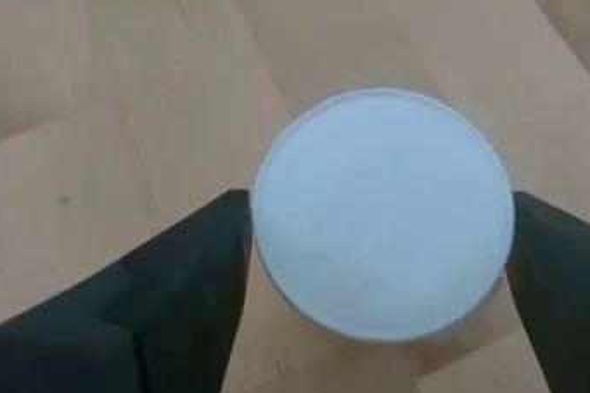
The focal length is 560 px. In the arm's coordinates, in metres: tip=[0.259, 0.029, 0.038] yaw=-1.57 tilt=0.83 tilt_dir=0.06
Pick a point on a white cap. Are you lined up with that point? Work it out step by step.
White cap: at (383, 210)
Spot straight below the gripper: (379, 225)
Offset right in the picture ≈ 0.000 m
Offset up in the picture ≈ -0.002 m
Picture right, in the arm's axes = (cos(yaw), sin(yaw)) = (cos(-1.57), sin(-1.57)) = (0.001, -1.000)
Picture up, in the arm's axes = (-sin(yaw), cos(yaw)) = (1.000, 0.001)
Move = offset right × picture right + offset up × picture up = 0.000 × (0.001, -1.000) + (-0.002) × (1.000, 0.001) = (-0.002, 0.000) m
New position = tip + move = (0.259, 0.029) + (-0.002, 0.000) = (0.257, 0.029) m
Distance to move = √((-0.002)² + 0.000²) = 0.002 m
Lined up (within 0.02 m)? 0.002 < 0.02, so yes
